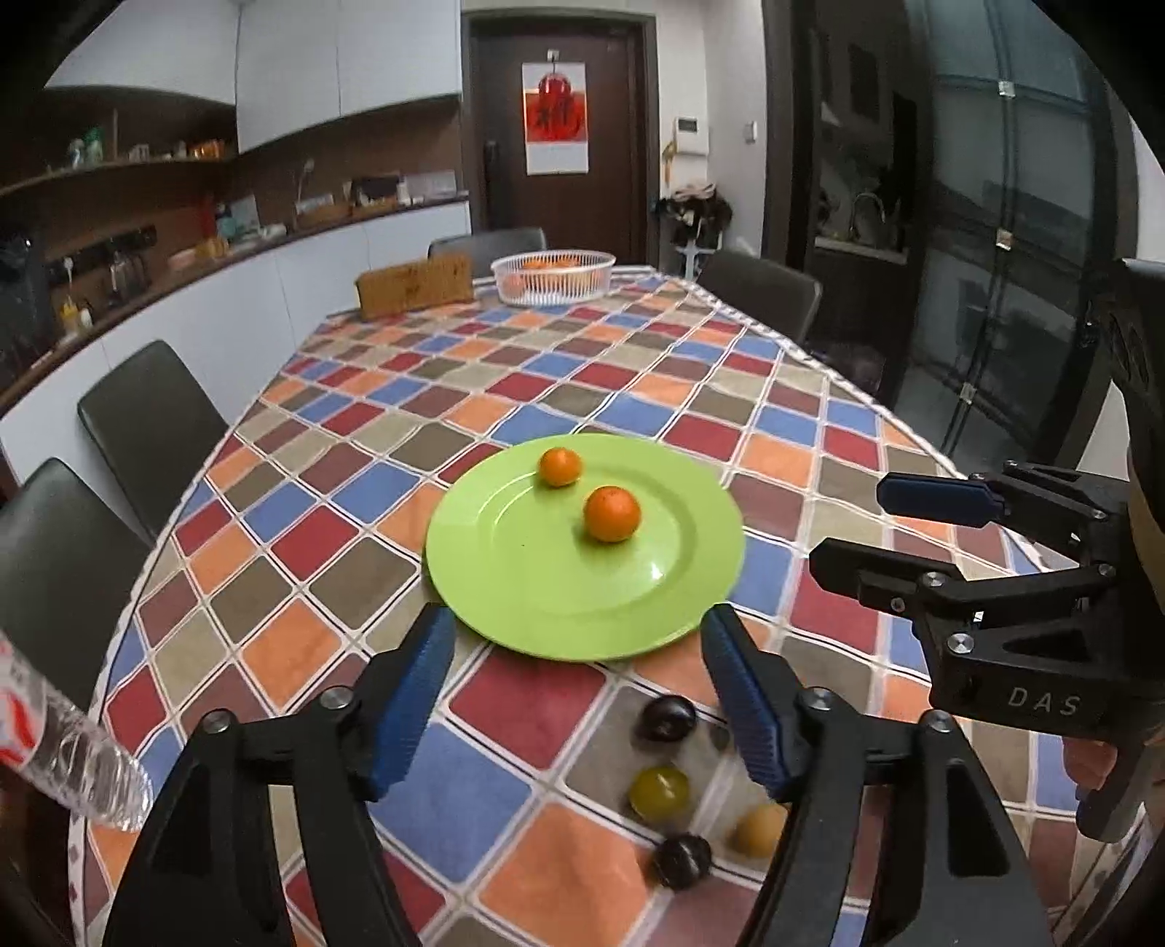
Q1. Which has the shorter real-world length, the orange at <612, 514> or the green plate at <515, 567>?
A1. The orange.

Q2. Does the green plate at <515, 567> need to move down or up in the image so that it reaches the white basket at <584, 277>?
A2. Up.

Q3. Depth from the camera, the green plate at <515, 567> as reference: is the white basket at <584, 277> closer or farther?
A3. Farther.

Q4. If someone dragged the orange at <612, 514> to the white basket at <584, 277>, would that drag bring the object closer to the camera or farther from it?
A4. Farther.

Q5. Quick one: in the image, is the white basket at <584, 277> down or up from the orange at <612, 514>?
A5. Up.

